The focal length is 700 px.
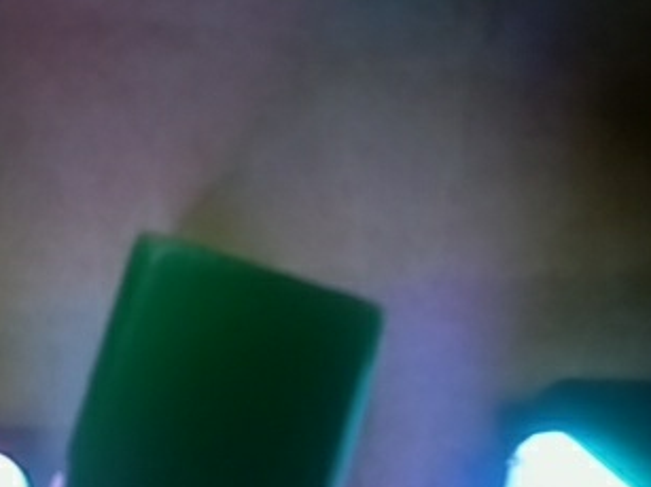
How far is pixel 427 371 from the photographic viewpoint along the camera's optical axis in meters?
0.069

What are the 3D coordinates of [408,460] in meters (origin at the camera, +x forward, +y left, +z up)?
(0.069, -0.008, -0.021)

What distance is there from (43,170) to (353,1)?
33 millimetres

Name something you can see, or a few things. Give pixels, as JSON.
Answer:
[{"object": "green block", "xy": [204, 471]}]

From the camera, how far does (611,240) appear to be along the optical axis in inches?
2.76

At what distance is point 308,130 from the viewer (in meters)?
0.065

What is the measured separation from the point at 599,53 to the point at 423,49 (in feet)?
0.057

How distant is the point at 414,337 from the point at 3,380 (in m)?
0.039

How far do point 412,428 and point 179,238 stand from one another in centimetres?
2.9

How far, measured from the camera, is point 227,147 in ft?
0.211

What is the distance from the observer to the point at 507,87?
0.222ft

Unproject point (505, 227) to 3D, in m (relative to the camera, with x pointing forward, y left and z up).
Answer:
(0.069, -0.017, 0.002)

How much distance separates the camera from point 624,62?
0.228 feet

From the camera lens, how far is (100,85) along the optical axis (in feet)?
0.205

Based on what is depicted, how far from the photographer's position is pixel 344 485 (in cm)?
6.8
